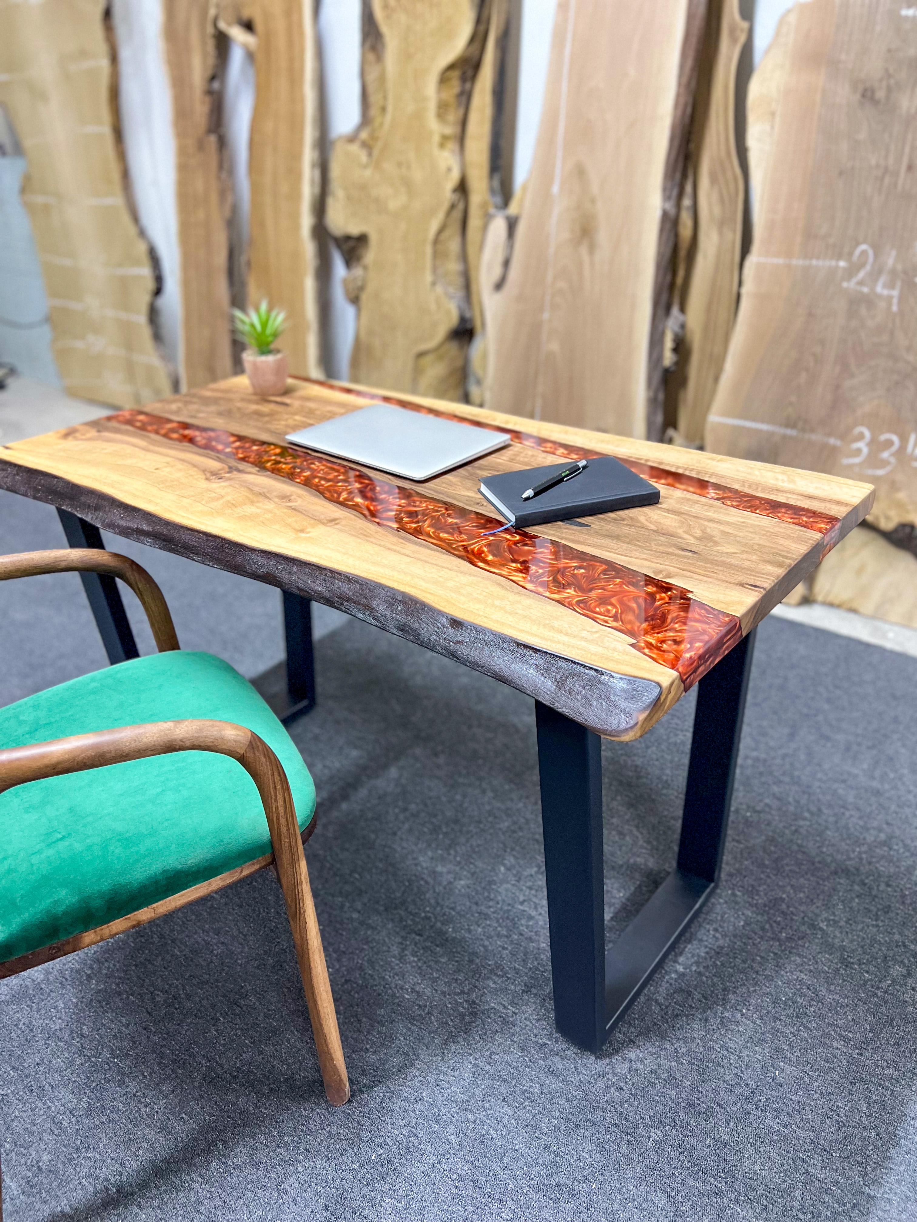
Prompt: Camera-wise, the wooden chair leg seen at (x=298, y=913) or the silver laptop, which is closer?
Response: The wooden chair leg.

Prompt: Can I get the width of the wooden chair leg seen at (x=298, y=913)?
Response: 0.1 feet.

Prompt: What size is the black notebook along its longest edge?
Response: 0.8 feet.

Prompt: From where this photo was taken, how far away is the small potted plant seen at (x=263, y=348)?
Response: 7.4 feet.

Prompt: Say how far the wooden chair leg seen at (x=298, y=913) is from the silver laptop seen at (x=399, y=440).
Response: 2.5 feet.

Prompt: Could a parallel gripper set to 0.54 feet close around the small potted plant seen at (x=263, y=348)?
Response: Yep.

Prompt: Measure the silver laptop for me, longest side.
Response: 1.1 feet.

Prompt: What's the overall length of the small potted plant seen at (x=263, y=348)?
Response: 0.5 feet.

